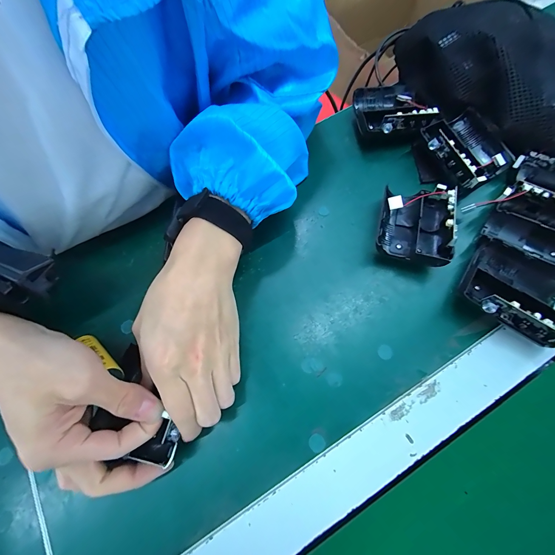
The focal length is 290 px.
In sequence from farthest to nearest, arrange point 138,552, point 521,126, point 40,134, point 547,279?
point 521,126 → point 547,279 → point 138,552 → point 40,134

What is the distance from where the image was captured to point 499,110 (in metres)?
0.289

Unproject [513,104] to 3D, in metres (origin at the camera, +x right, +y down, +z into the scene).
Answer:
(0.231, -0.169, 0.281)

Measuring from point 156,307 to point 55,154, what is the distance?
12.6cm

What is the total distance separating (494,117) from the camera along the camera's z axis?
11.75 inches

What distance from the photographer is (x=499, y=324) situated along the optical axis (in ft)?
0.823

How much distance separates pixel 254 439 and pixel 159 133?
26.1cm

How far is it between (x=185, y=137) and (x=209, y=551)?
0.317 m

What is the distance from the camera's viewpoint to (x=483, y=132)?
30.7 centimetres

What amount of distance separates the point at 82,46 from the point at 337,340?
260 millimetres

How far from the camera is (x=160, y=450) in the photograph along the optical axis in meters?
0.212

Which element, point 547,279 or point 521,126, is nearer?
point 547,279

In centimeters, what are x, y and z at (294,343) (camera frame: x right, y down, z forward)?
(1.5, 6.1, 26.5)

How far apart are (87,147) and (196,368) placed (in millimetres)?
177

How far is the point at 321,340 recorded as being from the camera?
0.264m

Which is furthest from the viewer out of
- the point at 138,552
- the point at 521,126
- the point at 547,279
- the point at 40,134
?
the point at 521,126

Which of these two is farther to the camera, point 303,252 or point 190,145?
point 303,252

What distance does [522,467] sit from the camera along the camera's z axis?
695mm

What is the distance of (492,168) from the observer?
11.92 inches

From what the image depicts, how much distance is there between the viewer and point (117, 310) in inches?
11.10

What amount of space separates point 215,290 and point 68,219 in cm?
15.1

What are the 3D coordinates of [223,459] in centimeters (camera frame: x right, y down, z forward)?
(-4.4, 14.8, 23.5)
